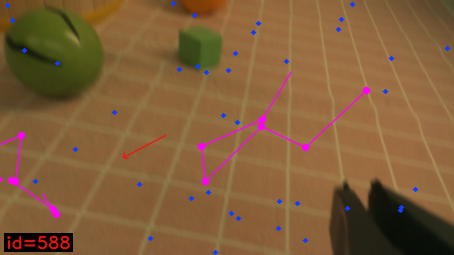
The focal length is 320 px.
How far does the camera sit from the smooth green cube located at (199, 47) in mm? approximately 340 mm
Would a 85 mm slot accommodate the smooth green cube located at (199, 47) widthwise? yes
